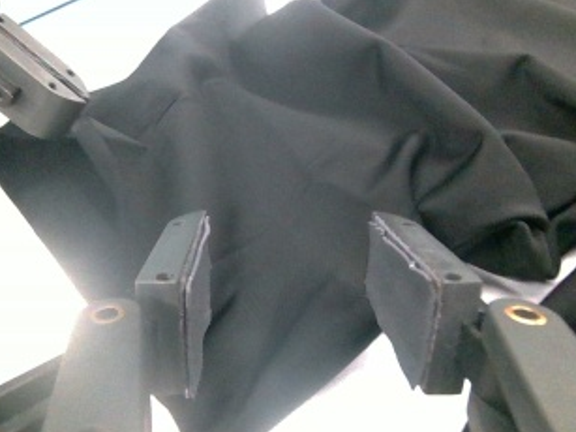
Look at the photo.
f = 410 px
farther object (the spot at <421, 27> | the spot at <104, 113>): The spot at <421, 27>.
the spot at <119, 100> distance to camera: 173 millimetres.
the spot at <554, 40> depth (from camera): 202 millimetres.
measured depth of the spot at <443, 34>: 207 millimetres.
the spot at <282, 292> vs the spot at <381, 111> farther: The spot at <381, 111>.
